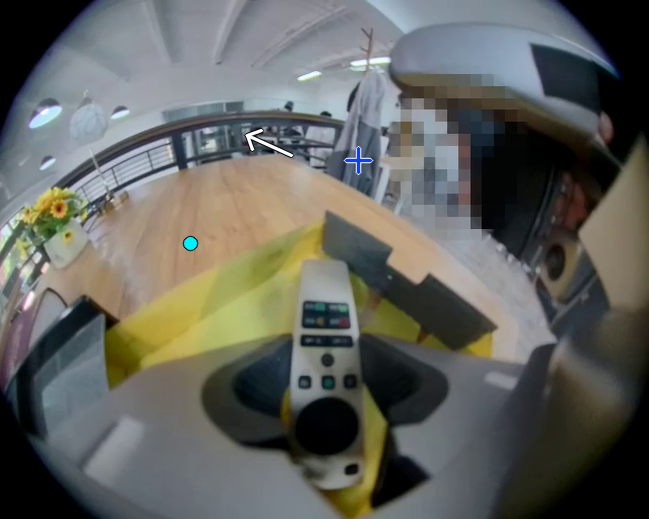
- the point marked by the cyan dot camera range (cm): 16.8
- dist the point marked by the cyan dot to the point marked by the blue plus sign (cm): 103.2
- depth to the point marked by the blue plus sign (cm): 88.1
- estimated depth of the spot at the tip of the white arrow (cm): 299.6
